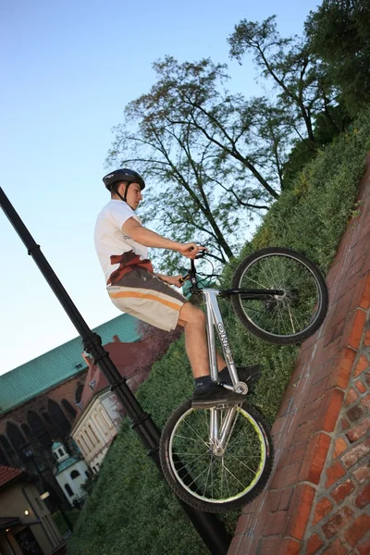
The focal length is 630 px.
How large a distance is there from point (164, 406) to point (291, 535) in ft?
30.0

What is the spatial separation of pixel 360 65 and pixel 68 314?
18.0 m

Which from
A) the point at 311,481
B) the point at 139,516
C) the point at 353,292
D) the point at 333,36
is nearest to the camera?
the point at 311,481

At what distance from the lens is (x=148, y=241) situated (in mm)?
4672

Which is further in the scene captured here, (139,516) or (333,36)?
(333,36)

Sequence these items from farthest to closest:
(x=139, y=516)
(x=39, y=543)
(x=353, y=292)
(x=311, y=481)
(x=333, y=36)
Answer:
(x=39, y=543)
(x=333, y=36)
(x=139, y=516)
(x=353, y=292)
(x=311, y=481)

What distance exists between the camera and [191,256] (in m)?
4.77

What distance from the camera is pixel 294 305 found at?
18.2 ft

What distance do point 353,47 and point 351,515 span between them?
20.5 m

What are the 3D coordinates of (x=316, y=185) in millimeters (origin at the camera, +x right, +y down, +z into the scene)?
(2185, -1526, 10422)

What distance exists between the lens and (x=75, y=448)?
7881cm

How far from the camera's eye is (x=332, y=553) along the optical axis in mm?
3994

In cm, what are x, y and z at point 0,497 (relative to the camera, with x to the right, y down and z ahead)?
(-1169, 1391, 3981)

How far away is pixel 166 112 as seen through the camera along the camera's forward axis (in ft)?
108

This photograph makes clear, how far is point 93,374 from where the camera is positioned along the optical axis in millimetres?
66438

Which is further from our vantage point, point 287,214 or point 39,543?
point 39,543

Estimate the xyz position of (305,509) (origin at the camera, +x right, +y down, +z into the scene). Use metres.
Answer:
(0.78, 1.49, 4.04)

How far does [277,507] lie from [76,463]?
75401mm

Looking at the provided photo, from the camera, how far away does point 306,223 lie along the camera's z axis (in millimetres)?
8820

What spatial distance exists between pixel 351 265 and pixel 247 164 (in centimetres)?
2702

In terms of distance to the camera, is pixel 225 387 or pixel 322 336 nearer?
pixel 225 387

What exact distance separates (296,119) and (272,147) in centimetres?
180

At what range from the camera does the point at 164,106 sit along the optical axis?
32938 mm
